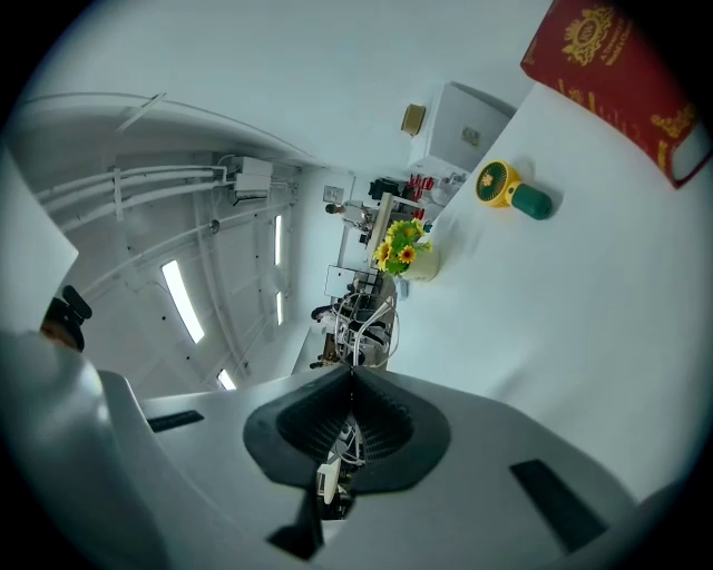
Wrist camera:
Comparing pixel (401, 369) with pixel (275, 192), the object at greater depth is pixel (275, 192).
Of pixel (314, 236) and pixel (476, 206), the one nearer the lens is pixel (476, 206).
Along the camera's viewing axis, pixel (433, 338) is 0.36 m out.
